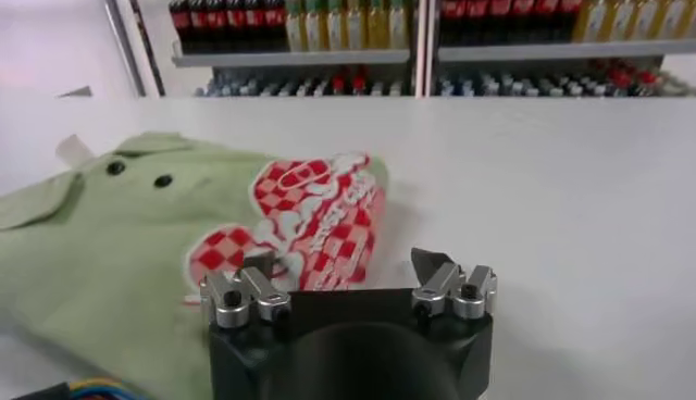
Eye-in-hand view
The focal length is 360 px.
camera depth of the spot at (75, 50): 6.5 ft
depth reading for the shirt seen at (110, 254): 0.8 ft
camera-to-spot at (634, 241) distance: 0.8 ft
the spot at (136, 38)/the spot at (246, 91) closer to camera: the spot at (246, 91)
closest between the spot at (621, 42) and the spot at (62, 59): the spot at (621, 42)
